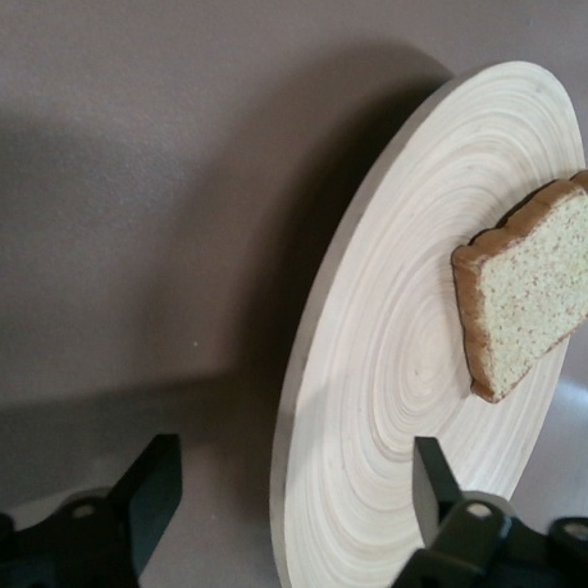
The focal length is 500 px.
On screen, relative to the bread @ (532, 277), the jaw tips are lower.
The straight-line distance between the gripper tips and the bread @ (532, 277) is 20.6 cm.
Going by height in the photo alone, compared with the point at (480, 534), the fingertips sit higher.
